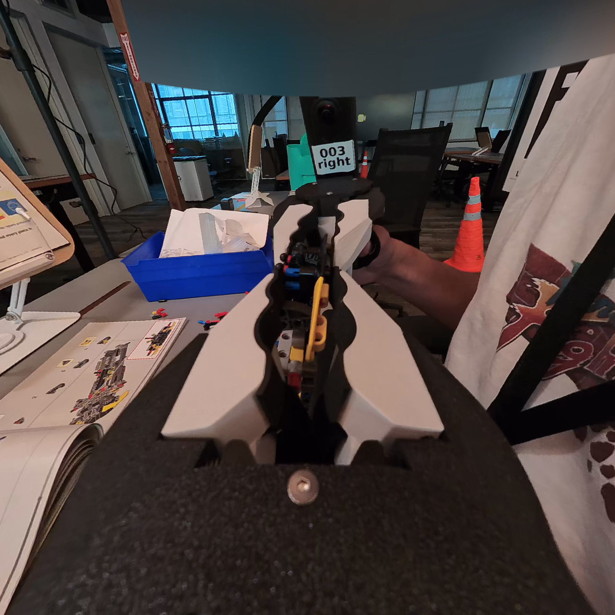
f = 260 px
<question>Determine whether the grey table at [110, 299] is located at a distance greater than 45 in from the camera. Write 1 for yes and 0 for no.</question>
<answer>0</answer>
<question>Order the blue bin at [199, 273] and the instruction booklet at [100, 362] by distance to the camera: which is closest?</question>
<answer>The instruction booklet is closer to the camera.</answer>
<question>From where this photo was taken, how far away is pixel [385, 172]? No need to be exact.</question>
<answer>Looks like 51 in.</answer>
